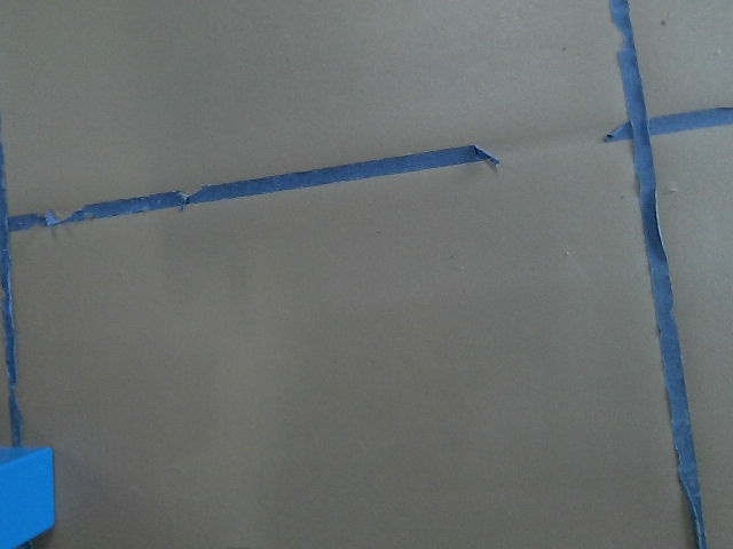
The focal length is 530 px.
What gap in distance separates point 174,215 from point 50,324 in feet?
0.352

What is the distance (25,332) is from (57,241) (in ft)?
0.203

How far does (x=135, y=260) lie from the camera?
33.2cm

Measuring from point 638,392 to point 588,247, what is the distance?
84 millimetres

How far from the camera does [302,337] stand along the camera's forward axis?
0.316m

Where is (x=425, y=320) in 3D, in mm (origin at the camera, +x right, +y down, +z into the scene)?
(33, 28, 307)

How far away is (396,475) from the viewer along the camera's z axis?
0.305 meters

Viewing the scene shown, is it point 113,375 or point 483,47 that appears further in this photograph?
point 113,375

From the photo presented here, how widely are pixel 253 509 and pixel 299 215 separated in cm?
17.8

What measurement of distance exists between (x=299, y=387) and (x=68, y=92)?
24.4 cm

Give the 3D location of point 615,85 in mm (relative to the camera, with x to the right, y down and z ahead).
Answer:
(140, -106, 298)

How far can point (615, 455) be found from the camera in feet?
0.950

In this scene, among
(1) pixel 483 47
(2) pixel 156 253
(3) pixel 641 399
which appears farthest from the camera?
(2) pixel 156 253

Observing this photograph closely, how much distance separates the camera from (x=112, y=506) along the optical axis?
1.073 ft

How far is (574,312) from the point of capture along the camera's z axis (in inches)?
11.66

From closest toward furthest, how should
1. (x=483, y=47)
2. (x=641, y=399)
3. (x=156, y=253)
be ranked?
(x=641, y=399)
(x=483, y=47)
(x=156, y=253)

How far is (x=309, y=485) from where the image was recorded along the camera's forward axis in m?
0.312

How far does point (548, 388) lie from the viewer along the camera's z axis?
0.972ft

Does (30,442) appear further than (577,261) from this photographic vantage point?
Yes

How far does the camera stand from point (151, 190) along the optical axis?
13.11 inches

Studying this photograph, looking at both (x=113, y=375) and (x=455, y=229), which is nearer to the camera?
(x=455, y=229)

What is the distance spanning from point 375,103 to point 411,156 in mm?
39

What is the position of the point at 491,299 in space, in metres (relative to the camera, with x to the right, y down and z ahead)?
(0.071, 0.015, 0.302)
